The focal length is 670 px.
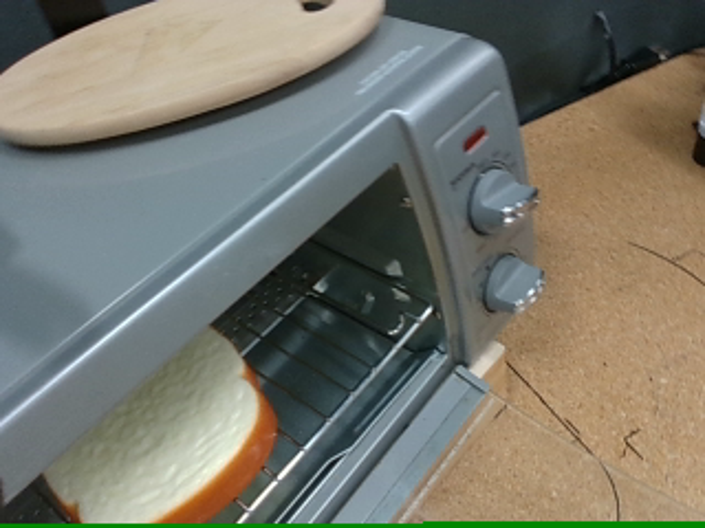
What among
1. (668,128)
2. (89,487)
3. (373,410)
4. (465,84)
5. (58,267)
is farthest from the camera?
(668,128)

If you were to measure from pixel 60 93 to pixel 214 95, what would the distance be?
0.260 feet

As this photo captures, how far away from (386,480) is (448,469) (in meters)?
0.084

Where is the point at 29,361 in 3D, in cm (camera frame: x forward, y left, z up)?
(22.9, 11.3, -3.3)

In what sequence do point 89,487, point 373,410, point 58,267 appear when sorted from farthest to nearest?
1. point 373,410
2. point 89,487
3. point 58,267

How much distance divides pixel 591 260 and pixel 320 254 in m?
0.259

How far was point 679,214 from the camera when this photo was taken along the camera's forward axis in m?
0.591

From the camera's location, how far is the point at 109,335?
23.5 cm

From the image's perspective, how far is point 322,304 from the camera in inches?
18.43

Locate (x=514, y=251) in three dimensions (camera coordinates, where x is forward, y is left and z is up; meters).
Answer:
(0.407, -0.091, 0.007)

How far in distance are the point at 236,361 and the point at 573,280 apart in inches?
12.70

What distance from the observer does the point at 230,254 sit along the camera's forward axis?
0.858 ft

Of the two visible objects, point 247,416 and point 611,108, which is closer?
point 247,416

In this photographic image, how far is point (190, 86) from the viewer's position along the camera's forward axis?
310 millimetres

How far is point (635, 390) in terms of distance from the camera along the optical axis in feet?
1.552

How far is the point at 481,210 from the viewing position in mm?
353

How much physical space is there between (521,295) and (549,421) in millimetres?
123

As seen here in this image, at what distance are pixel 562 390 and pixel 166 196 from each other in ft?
1.053

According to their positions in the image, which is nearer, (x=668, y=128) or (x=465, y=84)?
(x=465, y=84)

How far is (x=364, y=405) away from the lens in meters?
0.392

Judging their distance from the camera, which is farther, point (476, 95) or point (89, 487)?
point (476, 95)

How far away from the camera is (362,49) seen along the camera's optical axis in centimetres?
34.9

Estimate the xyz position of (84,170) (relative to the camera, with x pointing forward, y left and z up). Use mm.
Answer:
(304, 125, 41)
